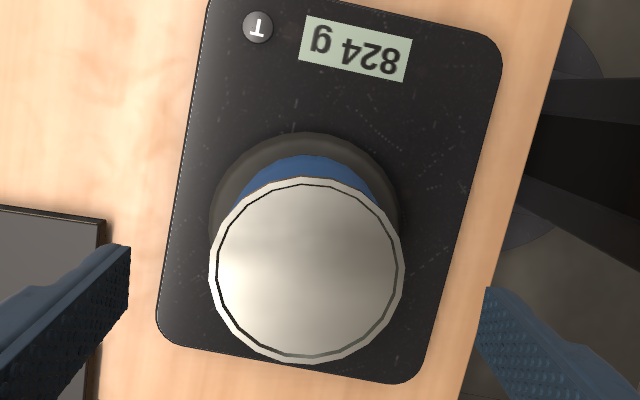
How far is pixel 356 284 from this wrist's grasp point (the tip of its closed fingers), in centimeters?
3.4

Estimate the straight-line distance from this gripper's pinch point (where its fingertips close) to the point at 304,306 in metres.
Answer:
0.031

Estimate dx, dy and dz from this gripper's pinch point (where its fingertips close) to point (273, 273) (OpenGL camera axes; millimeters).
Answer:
(-15, 5, -26)

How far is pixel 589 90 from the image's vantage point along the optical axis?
78.3 centimetres

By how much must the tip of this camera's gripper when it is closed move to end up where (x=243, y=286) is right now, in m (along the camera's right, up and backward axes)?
(-0.027, 0.000, -0.027)

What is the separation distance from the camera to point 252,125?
0.318 meters

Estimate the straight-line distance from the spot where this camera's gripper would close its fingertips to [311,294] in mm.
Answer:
29

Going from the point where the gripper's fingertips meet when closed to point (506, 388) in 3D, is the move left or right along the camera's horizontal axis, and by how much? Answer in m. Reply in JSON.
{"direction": "right", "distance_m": 0.064}

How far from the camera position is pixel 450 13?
1.069 feet

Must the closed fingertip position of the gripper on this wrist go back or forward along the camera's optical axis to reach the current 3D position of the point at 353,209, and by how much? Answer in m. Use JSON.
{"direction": "forward", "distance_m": 0.022}

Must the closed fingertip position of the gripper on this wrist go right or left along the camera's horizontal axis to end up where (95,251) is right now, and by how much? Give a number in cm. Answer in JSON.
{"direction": "left", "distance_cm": 7.1}

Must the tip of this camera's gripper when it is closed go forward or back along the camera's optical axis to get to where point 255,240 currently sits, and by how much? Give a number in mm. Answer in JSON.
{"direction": "forward", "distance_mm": 23}

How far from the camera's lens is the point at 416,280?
1.112ft

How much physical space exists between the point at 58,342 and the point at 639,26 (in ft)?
3.923

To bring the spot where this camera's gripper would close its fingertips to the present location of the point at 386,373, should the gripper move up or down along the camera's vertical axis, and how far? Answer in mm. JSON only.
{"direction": "down", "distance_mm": 73}

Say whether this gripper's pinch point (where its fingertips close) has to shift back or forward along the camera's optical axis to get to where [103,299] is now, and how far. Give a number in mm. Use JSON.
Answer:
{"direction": "back", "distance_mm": 33}

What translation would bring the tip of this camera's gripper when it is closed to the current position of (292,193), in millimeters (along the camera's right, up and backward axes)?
(-7, 38, -20)

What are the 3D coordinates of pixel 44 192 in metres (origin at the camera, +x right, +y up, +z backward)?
(-0.168, 0.005, -0.341)

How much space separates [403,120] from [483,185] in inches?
2.77

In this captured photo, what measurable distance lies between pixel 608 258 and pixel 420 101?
1.007 meters
